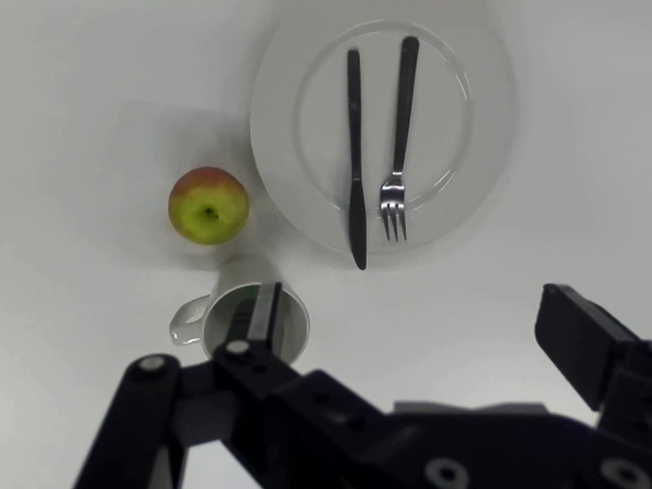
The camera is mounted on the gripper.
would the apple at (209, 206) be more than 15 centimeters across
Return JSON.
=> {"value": false}
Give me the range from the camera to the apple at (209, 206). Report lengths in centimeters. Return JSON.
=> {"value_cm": 39.8}
